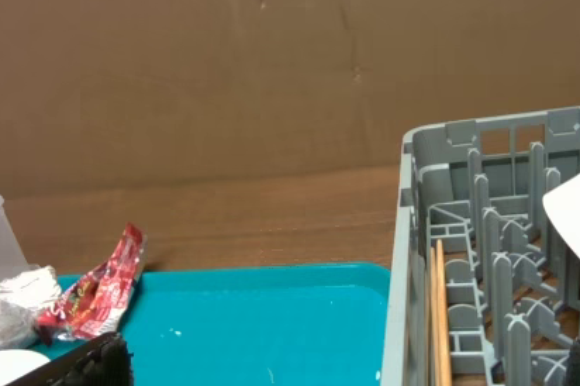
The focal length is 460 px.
Q1. Do you need to move left to be aligned with the red wrapper? True or false?
A1. True

Q2. fingertips to the red wrapper, forward component along the gripper's pointing direction only?
A2. 10 in from the fingertips.

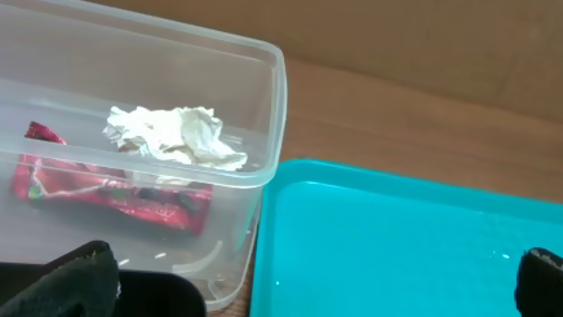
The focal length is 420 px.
Q3. Do you need to move left to be aligned with the red wrapper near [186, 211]? True or false?
A3. True

Q4. fingertips to the red wrapper, forward component along the gripper's pointing direction only?
A4. 5 in from the fingertips.

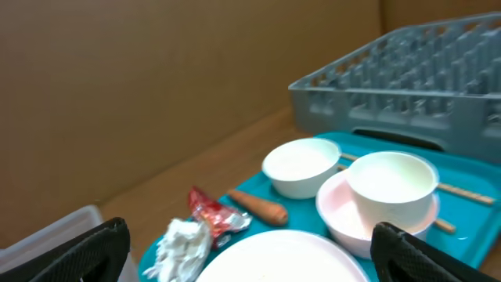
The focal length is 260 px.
Q5. Do you need to move left to be aligned with the pale pink bowl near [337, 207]? True or false?
A5. False

Q6. fingertips to the plate near [280, 254], forward component along the gripper's pointing direction only?
A6. 5 in from the fingertips.

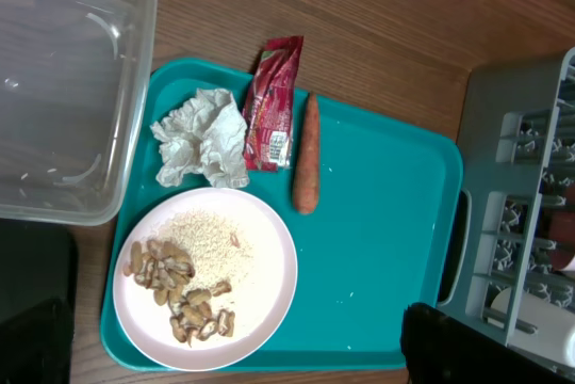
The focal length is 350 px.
Q7. fingertips to the plate near [233, 204], forward component along the gripper's pointing direction only?
A7. 9 in from the fingertips.

